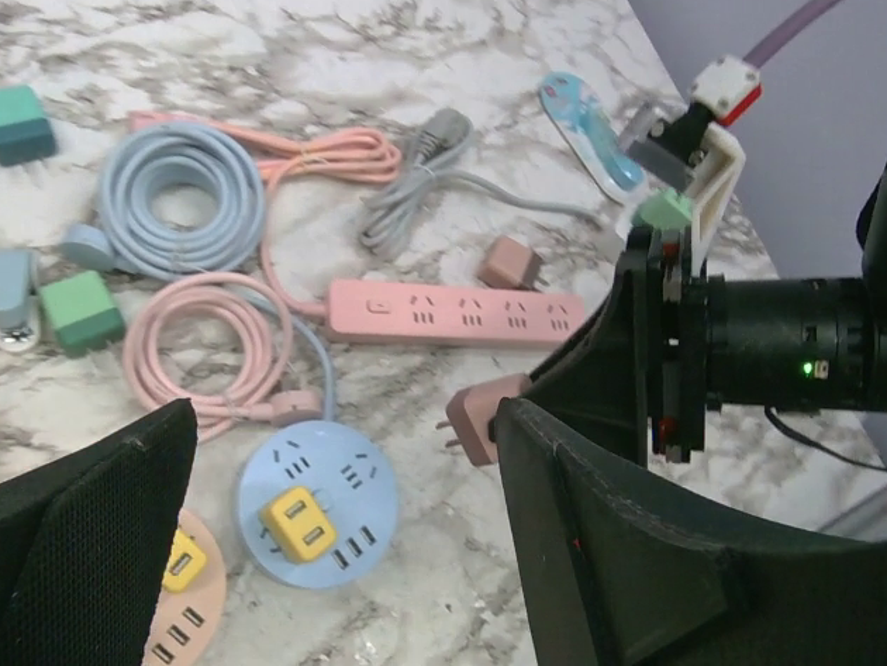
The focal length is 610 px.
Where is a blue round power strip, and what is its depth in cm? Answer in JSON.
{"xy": [318, 455], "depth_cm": 40.9}
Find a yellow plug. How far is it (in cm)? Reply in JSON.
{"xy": [297, 524], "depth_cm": 34.6}
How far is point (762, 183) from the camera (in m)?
0.71
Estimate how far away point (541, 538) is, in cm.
11.3
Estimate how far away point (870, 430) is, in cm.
66.6
